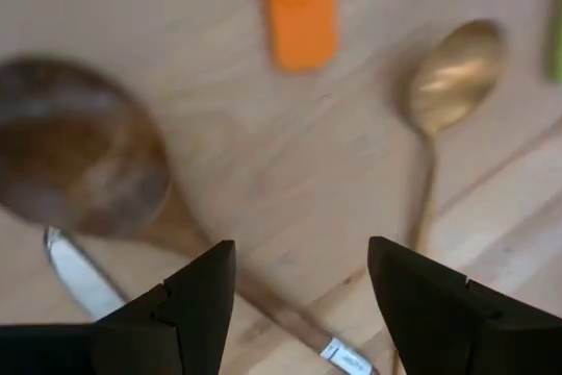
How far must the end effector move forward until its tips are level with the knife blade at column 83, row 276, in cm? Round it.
2 centimetres.
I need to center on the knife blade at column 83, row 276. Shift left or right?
Left.
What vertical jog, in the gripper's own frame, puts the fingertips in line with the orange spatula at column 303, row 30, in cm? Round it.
7 centimetres up.
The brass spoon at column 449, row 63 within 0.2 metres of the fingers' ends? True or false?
True.
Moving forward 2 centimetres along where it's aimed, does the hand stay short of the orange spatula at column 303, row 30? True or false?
True.
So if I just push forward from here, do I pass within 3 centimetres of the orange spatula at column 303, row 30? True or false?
False.
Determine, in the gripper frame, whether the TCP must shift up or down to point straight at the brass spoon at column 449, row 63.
Up.
